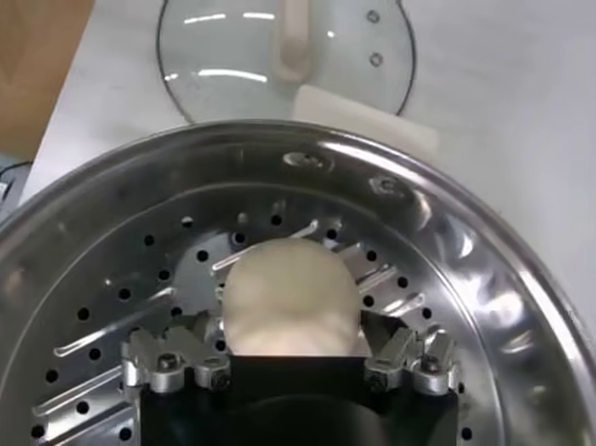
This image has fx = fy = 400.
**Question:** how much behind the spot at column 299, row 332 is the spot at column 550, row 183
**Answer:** 22.6 cm

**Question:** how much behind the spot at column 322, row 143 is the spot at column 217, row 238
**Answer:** 3.9 cm

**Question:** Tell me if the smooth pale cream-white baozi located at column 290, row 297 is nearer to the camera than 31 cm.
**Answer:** yes

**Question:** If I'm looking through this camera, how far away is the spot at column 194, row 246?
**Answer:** 23.8 cm

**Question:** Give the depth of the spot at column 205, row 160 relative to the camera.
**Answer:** 20.4 cm

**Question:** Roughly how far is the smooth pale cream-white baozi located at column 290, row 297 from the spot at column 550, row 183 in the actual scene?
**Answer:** 36.5 cm

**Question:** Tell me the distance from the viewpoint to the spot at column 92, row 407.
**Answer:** 21.0 cm

